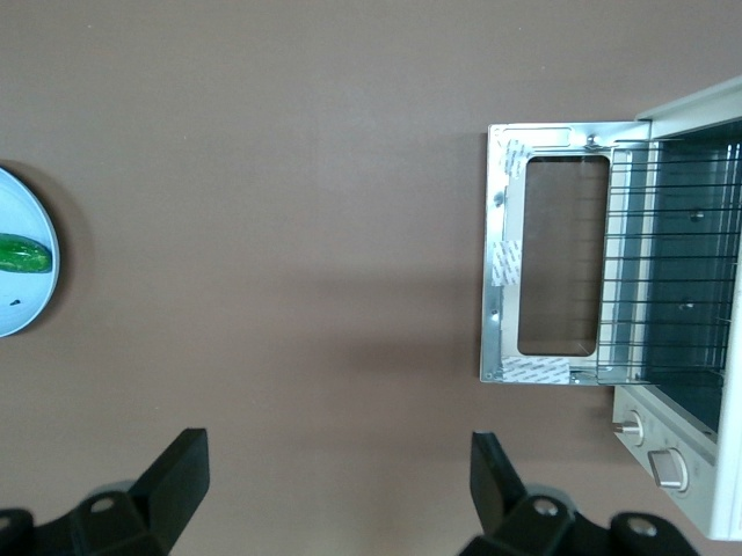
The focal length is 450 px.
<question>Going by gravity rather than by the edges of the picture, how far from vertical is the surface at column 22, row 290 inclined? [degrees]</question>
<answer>83 deg</answer>
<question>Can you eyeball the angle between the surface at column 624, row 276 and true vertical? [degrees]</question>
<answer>84 deg</answer>
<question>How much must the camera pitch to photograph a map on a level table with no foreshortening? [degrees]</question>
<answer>10 deg</answer>
